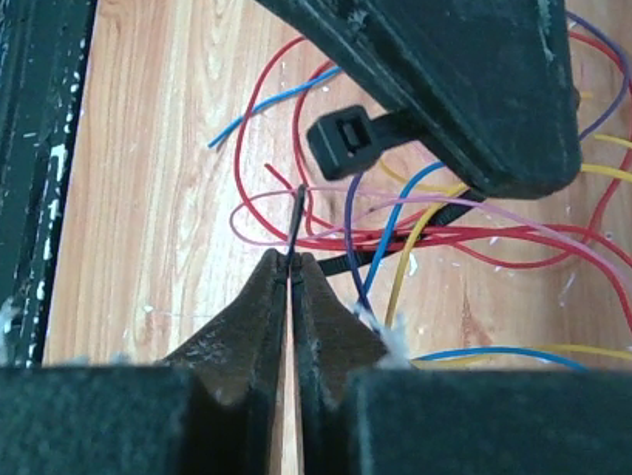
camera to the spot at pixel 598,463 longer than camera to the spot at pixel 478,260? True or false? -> false
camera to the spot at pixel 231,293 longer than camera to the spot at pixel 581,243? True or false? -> true
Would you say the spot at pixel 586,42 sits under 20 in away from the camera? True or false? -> true
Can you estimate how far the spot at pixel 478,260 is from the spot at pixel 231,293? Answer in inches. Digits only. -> 4
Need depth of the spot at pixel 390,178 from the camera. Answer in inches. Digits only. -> 10
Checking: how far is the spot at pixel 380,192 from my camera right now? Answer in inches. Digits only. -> 10
